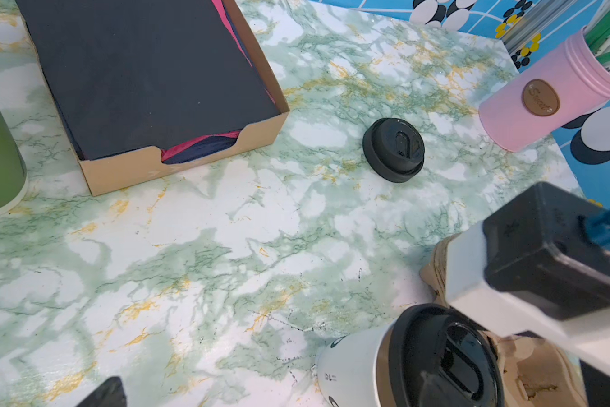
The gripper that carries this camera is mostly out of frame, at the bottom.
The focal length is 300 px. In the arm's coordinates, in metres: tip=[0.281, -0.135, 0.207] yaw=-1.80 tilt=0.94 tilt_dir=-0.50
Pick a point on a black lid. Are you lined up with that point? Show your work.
Black lid: at (392, 142)
Where the gripper would land if lowered straight down: (190, 377)
Offset right in the image: about 0.236 m
Offset up in the image: about 0.266 m
Image right, in the arm's axes = (cos(yaw), sin(yaw)) = (cos(-1.80), sin(-1.80)) = (-0.227, -0.974)
Image up, in the arm's axes = (-sin(yaw), cos(yaw)) = (0.974, -0.227)
Move = offset right * image right + offset up * image up = 0.236 * (-0.227, -0.974) + 0.266 * (0.974, -0.227) = (0.206, -0.290) m
Target = tip + move = (0.281, -0.135) + (0.206, -0.290) = (0.487, -0.425) m
Length of the move = sqrt(0.206^2 + (-0.290)^2) = 0.356 m
Lined up (within 0.02 m)? 0.356 >= 0.02, so no
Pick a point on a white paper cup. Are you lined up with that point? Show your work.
White paper cup: at (353, 360)
Where the gripper would land if lowered straight down: (190, 377)
Offset right in the image: about 0.114 m
Offset up in the image: about 0.012 m
Image right, in the arm's axes = (cos(yaw), sin(yaw)) = (cos(-1.80), sin(-1.80)) = (-0.227, -0.974)
Image up, in the arm's axes = (-sin(yaw), cos(yaw)) = (0.974, -0.227)
Move = offset right * image right + offset up * image up = 0.114 * (-0.227, -0.974) + 0.012 * (0.974, -0.227) = (-0.014, -0.114) m
Target = tip + move = (0.281, -0.135) + (-0.014, -0.114) = (0.267, -0.249) m
Length of the move = sqrt((-0.014)^2 + (-0.114)^2) = 0.115 m
Lined up (within 0.02 m)? 0.115 >= 0.02, so no
